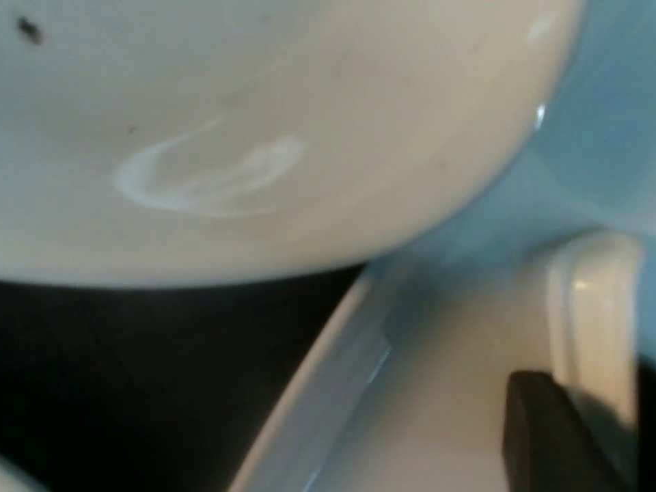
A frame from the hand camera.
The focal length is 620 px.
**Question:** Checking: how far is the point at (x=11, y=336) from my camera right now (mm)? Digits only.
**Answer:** 125

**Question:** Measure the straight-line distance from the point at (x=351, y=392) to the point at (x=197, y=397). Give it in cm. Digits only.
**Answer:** 3.3

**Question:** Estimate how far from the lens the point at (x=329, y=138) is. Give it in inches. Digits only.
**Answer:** 3.8

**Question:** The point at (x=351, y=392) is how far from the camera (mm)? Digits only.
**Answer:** 116

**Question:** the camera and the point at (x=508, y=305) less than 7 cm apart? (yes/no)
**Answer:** no

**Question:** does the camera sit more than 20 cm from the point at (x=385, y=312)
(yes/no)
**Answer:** no

